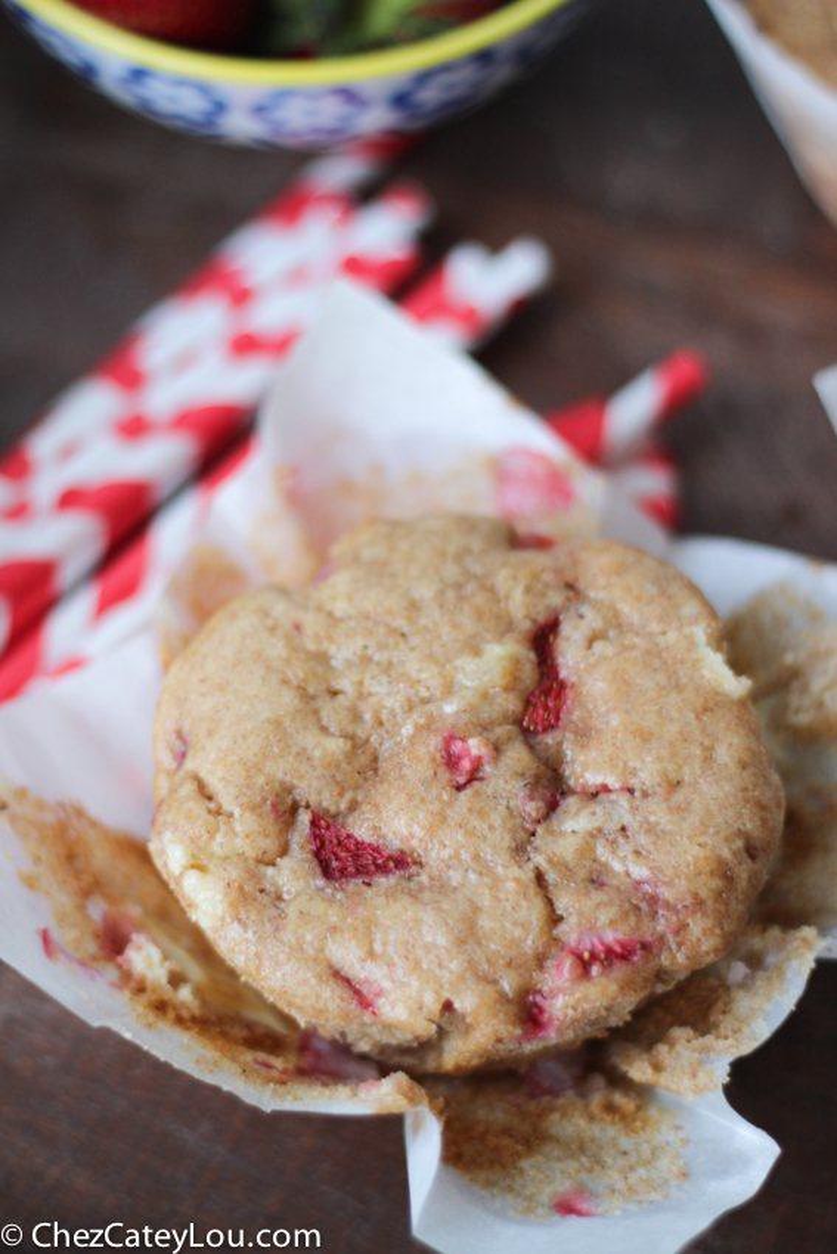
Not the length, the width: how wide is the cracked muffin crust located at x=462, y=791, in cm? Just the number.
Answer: 7.3
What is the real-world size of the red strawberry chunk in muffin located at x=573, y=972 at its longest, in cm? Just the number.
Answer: 1.7
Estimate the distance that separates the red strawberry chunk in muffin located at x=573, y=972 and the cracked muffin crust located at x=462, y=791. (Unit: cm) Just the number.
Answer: 2.5
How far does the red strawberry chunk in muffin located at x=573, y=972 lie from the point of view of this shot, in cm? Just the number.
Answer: 19.1
